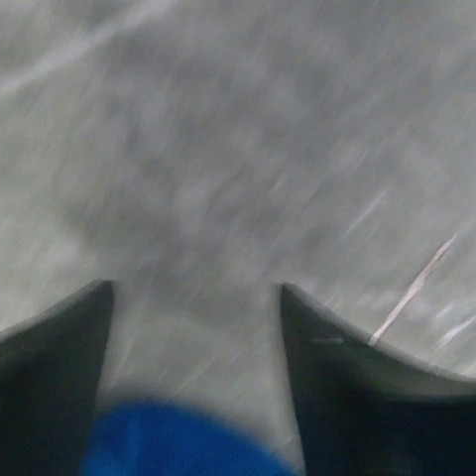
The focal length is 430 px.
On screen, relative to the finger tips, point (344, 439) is lower.
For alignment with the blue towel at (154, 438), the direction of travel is left.
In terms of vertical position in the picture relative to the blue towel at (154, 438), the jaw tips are further up.
